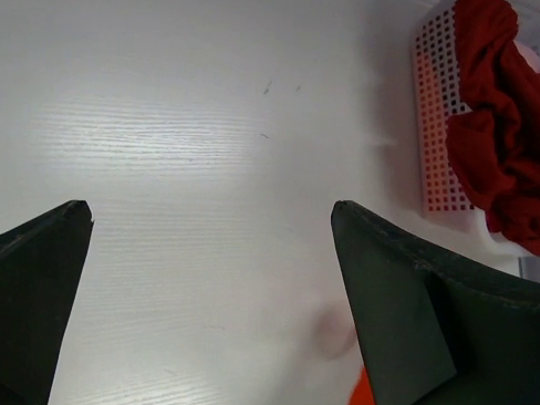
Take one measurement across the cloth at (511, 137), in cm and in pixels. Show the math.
Actual span ~ 26.2 cm
Opposite edges: (511, 8), (511, 239)
Span in pixels = 239 - 8 = 231 px
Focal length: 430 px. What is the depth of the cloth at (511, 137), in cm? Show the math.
Distance from the camera = focal length * actual span / span in pixels = 430 * 26.2 / 231 = 48.8 cm
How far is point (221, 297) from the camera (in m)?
0.43
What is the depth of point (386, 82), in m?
0.58
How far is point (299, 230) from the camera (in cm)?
48.1
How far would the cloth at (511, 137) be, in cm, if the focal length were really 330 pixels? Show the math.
Distance from the camera = focal length * actual span / span in pixels = 330 * 26.2 / 231 = 37.4 cm
